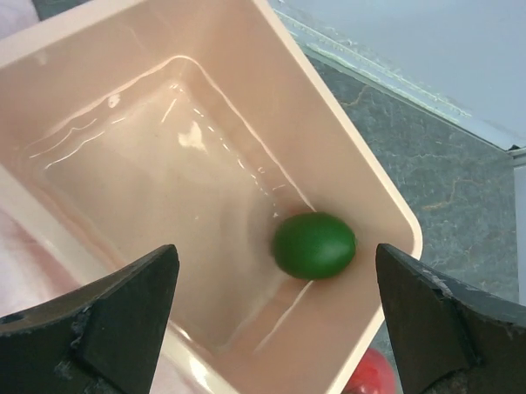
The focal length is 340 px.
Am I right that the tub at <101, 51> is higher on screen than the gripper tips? Yes.
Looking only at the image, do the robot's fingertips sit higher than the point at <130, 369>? Yes.
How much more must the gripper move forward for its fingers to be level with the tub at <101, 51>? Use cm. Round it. About 14cm.
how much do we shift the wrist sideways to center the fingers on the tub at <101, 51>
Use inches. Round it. 4in left.
